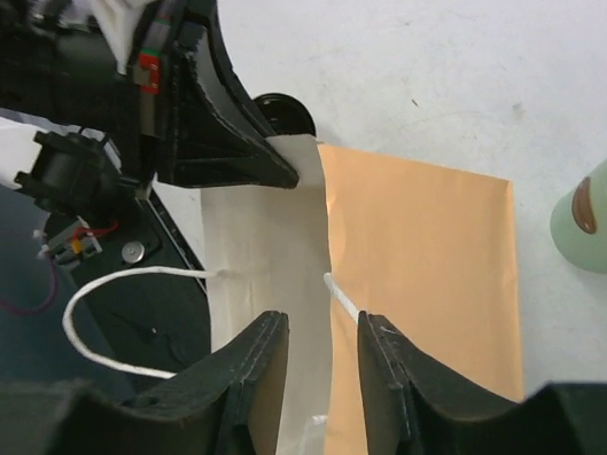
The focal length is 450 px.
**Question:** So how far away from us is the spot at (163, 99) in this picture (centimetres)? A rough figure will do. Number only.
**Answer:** 22

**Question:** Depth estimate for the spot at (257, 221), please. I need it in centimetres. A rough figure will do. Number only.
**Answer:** 33

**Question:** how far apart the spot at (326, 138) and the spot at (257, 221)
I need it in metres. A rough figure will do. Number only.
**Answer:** 0.30

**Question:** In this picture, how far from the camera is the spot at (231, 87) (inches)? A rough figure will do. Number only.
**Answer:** 10

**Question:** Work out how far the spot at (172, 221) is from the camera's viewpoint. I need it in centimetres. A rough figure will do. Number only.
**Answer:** 60

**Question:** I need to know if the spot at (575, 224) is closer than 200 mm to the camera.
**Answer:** no

